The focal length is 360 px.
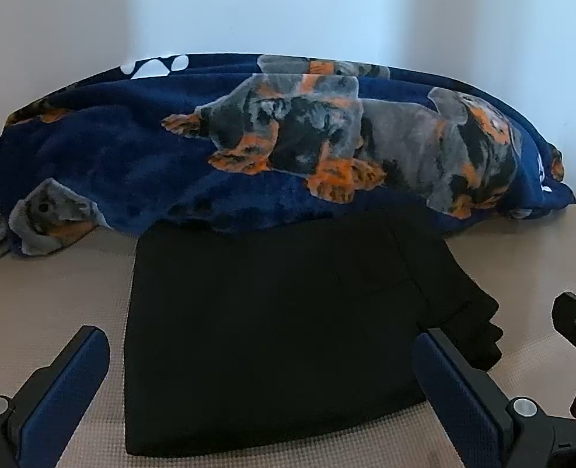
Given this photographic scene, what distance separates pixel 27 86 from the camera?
37.7 cm

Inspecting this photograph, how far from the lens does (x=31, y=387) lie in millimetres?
70

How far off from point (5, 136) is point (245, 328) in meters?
0.388

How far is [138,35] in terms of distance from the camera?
37.8 centimetres

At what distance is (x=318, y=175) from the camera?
1.174 ft

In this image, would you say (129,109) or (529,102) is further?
(529,102)

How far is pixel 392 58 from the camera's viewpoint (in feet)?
1.455

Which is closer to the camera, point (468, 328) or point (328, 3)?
point (468, 328)

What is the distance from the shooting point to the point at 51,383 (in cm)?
7.3

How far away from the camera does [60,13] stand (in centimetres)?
33.3

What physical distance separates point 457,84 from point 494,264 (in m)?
0.251

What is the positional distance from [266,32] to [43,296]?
408 mm

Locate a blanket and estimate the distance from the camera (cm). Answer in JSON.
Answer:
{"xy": [258, 144], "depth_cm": 34.8}

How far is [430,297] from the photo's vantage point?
0.283 meters

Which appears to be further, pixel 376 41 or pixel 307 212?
pixel 376 41

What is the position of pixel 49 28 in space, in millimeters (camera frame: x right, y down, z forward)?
(-312, -275, 341)

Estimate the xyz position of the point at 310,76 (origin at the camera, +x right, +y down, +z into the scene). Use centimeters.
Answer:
(2.8, -18.4, 39.2)

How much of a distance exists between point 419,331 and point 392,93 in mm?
281
